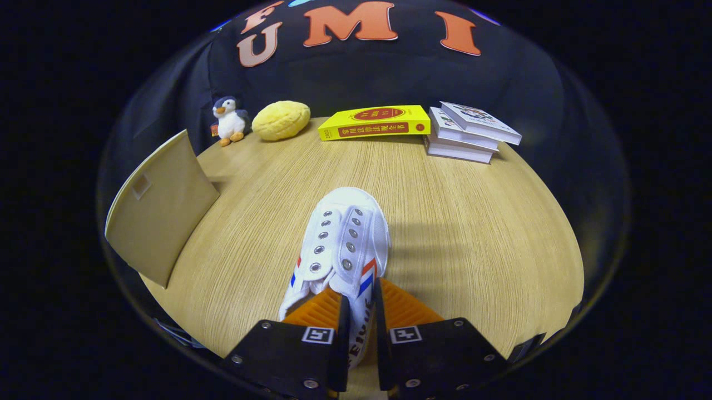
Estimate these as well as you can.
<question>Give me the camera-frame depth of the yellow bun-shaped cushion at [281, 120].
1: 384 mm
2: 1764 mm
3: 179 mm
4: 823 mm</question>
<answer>1</answer>
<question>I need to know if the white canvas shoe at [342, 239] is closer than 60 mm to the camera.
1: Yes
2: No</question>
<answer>2</answer>
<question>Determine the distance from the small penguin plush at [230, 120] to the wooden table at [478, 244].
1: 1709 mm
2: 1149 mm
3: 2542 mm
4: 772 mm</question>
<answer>4</answer>
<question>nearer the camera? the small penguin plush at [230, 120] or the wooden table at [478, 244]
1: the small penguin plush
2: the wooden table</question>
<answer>2</answer>
